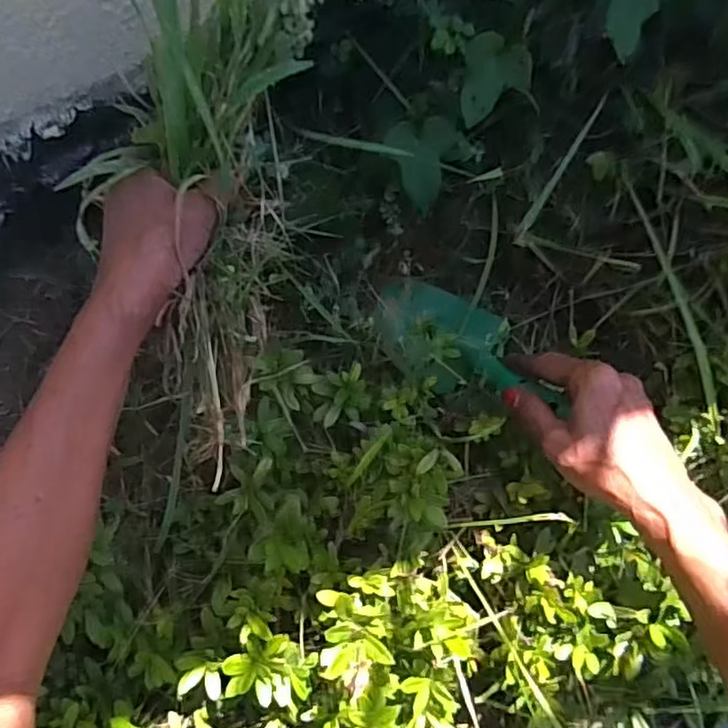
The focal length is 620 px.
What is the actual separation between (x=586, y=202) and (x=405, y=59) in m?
0.19

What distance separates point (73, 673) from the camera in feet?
1.24

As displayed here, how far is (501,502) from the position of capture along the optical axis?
42.4cm

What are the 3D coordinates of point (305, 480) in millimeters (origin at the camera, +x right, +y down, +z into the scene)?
(-42, 82, 422)

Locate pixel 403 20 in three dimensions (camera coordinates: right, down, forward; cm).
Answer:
(2.7, -25.8, 50.0)

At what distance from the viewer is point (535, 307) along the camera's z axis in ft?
1.83

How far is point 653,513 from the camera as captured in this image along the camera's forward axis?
0.33m

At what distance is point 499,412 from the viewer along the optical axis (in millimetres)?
428

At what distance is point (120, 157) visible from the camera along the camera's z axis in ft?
1.09

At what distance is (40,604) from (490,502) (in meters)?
0.28

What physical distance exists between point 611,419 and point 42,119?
398 mm

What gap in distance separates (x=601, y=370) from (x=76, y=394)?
0.28 metres

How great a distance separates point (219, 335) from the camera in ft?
1.19

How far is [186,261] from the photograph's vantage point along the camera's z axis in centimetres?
32.9

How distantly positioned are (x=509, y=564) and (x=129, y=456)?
314mm

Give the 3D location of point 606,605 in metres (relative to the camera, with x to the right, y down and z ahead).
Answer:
(0.137, 0.141, 0.363)

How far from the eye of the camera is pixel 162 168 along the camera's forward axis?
0.33 m
